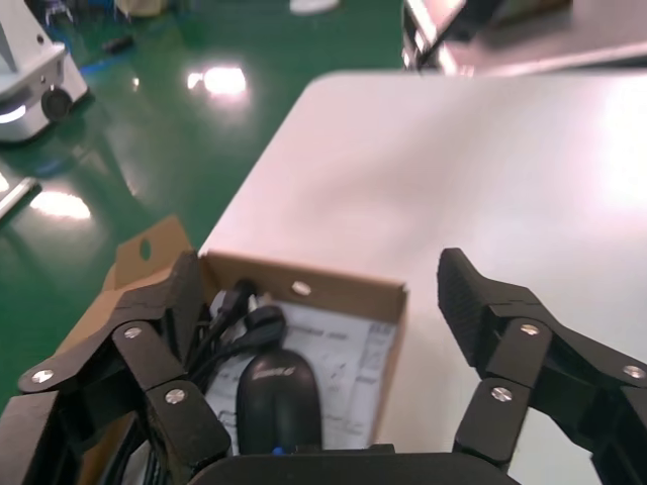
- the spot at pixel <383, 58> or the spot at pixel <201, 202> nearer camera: the spot at pixel <201, 202>
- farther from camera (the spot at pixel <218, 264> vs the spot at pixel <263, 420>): the spot at pixel <218, 264>
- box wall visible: yes
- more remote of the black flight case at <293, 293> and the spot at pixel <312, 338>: not visible
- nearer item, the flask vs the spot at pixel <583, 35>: not in view
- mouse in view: yes
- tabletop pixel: <520, 182>
